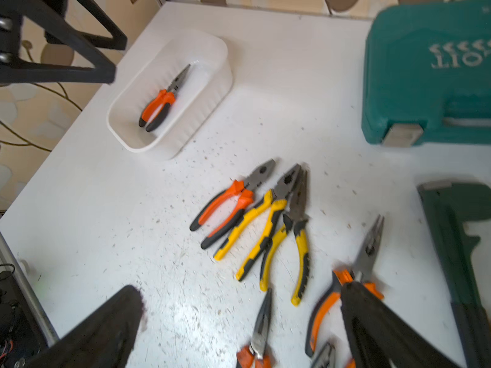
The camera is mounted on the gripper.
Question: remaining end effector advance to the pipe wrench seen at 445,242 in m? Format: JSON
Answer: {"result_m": 0.107}

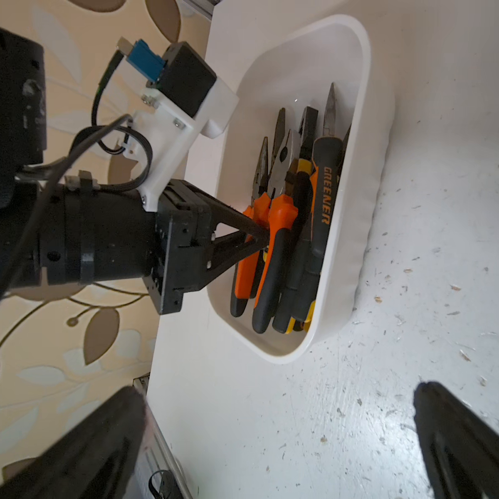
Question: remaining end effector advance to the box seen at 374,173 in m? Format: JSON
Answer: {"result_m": 0.148}

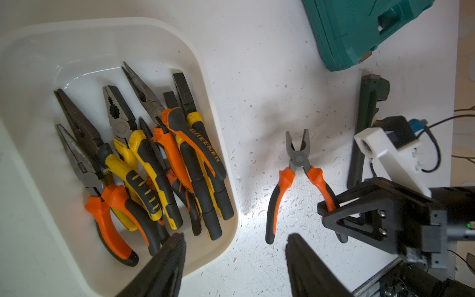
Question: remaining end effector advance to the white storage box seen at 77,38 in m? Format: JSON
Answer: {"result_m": 0.104}

